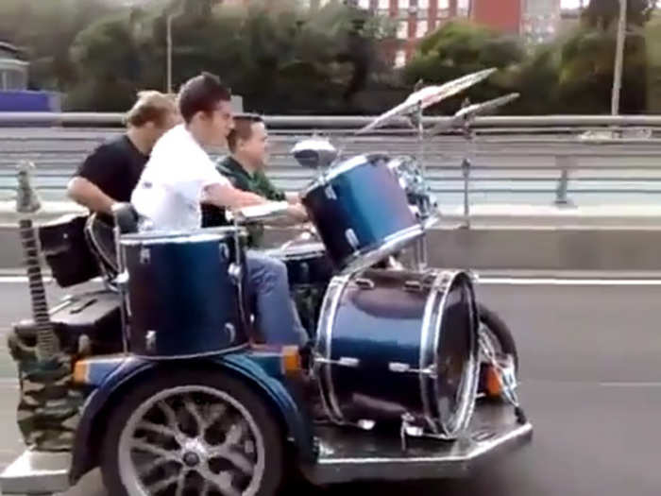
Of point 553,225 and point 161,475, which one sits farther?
point 553,225

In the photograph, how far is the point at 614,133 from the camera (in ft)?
53.9

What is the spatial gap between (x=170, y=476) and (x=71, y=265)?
59.3 inches

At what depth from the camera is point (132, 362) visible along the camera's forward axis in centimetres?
557

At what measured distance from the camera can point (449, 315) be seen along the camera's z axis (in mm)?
5633

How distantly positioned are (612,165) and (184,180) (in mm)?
10839

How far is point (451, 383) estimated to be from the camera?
5711mm

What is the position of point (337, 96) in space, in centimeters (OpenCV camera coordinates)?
(23, -487, 4528)

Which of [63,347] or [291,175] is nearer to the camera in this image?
[63,347]

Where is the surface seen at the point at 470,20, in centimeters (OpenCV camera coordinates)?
(569, -923, 5694)

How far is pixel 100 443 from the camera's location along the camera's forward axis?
18.4 feet

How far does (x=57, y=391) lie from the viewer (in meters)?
5.79

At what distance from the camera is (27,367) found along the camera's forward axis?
5844 millimetres

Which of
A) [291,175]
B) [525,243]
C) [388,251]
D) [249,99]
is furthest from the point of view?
[249,99]

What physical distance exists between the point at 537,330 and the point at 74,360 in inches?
196

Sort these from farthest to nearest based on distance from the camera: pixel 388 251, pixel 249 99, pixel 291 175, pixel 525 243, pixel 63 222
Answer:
pixel 249 99 > pixel 291 175 > pixel 525 243 > pixel 63 222 > pixel 388 251

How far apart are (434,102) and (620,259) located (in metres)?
6.87

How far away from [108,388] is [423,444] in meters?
1.27

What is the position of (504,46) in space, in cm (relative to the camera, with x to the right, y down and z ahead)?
(578, -668, 4659)

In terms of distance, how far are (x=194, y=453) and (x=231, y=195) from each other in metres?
1.06

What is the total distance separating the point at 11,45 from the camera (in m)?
47.4

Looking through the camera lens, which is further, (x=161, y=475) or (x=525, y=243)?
(x=525, y=243)

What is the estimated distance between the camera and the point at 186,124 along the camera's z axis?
600 cm
